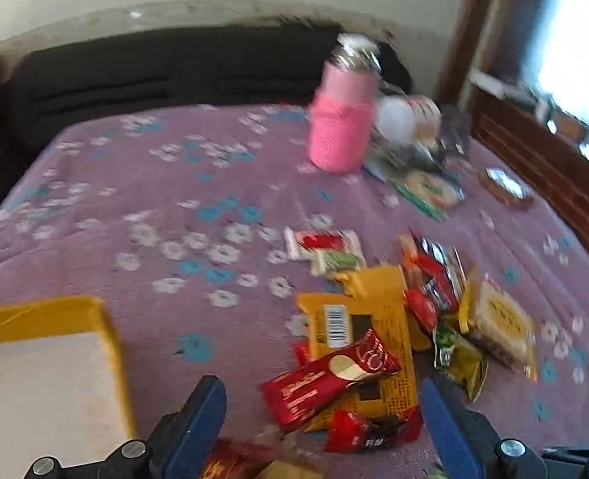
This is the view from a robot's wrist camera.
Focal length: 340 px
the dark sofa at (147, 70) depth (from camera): 1185mm
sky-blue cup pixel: Not visible
